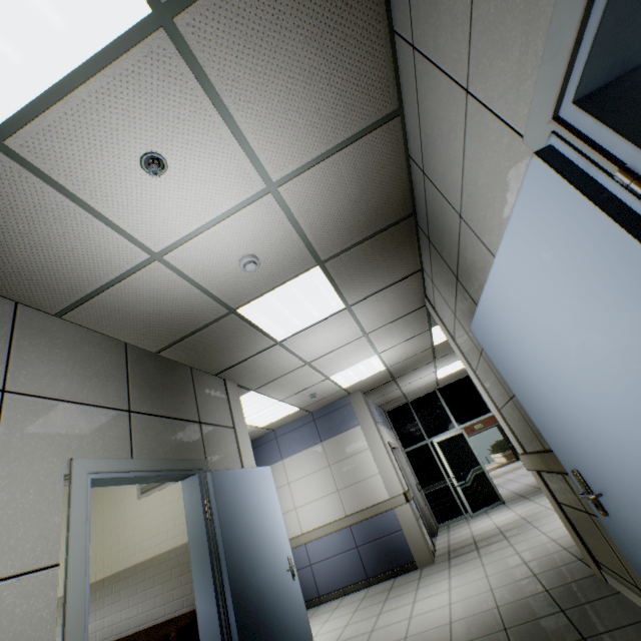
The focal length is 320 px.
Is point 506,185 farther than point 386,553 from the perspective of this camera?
No

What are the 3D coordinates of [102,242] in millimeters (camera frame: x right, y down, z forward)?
(-1458, -519, 2145)

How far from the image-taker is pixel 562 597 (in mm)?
2904

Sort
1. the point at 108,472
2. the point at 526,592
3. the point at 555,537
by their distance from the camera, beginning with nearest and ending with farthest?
the point at 108,472 < the point at 526,592 < the point at 555,537

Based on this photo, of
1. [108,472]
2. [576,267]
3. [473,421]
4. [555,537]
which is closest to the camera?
[576,267]

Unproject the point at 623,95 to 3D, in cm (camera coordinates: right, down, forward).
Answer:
(84, -62, 89)

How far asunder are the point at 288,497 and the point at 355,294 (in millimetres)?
5175

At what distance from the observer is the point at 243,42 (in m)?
1.54

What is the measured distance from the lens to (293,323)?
12.6ft

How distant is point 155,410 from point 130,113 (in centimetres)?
245

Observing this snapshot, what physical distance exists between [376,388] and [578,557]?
4.38 m

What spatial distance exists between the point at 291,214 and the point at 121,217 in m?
1.16

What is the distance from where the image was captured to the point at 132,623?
3.68m

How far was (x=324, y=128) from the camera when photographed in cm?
202

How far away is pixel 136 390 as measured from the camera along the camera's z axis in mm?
2949

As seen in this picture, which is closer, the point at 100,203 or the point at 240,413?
the point at 100,203

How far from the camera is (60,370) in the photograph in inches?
93.5

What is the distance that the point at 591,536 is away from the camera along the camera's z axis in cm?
272

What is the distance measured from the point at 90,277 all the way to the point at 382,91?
7.72 feet

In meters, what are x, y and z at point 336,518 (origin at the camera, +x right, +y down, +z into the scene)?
(0.31, 3.92, 6.35)

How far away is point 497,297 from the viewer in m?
1.69

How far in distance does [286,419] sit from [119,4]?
6.77 m

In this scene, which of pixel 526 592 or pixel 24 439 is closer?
pixel 24 439
